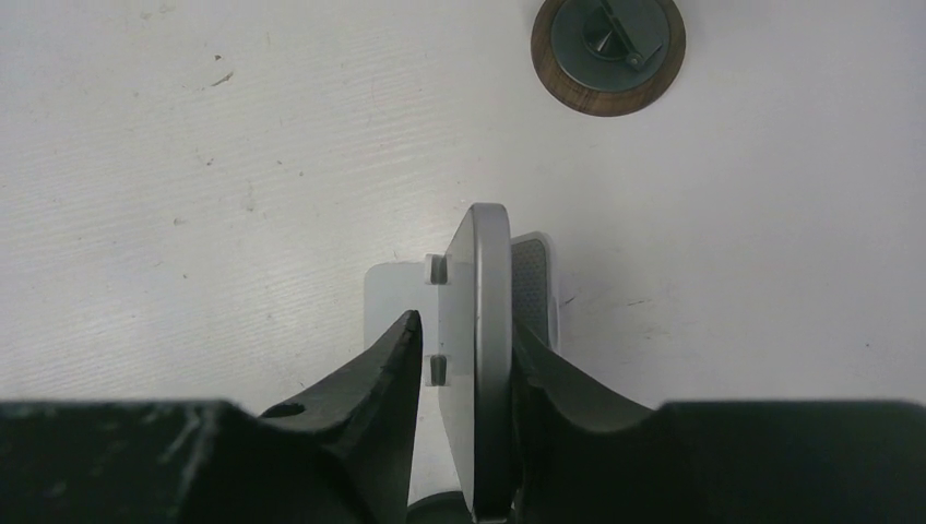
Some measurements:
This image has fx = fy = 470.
Input: Give the horizontal offset in the image from the fingertips to the phone at (491, 317).
Output: right: 0.007 metres
